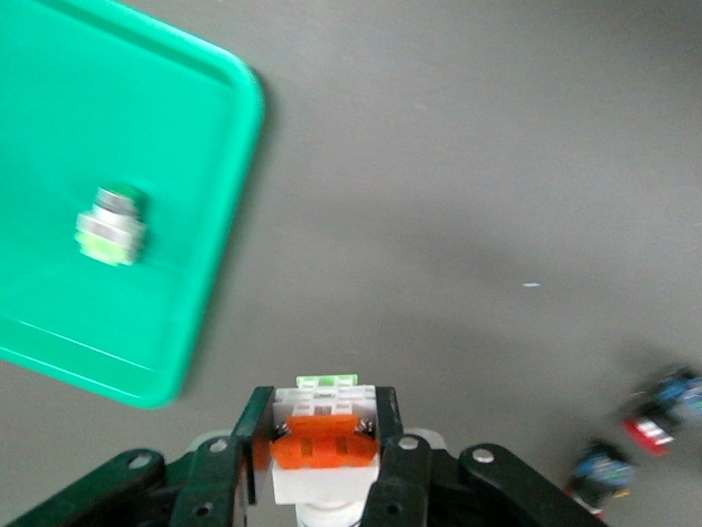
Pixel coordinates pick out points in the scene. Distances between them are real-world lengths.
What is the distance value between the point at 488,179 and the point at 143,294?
1.052 ft

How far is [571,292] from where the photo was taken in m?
0.367

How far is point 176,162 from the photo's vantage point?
35.2 centimetres

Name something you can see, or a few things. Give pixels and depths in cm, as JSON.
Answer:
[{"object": "green-and-white button", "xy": [111, 224], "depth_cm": 34.5}, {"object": "green tray", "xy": [62, 95], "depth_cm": 34.0}]

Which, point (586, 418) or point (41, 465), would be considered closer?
point (586, 418)

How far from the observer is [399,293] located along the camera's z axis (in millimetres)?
379

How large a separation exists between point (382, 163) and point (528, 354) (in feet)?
0.718

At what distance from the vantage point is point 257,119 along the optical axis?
0.312m

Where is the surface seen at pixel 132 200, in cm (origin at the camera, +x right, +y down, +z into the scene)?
(-17.8, -5.1, 34.9)

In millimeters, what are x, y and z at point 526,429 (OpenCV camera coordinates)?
(173, 165, 420)

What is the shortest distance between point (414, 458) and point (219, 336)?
13.02 inches

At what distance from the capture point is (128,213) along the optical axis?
1.136 feet

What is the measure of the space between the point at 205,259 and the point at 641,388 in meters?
0.409

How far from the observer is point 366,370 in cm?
41.0

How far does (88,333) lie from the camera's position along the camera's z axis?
0.417m

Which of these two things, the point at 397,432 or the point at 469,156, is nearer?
the point at 397,432

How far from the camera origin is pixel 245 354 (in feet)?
1.356

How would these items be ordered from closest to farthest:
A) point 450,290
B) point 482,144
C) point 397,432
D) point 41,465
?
point 397,432 → point 482,144 → point 450,290 → point 41,465
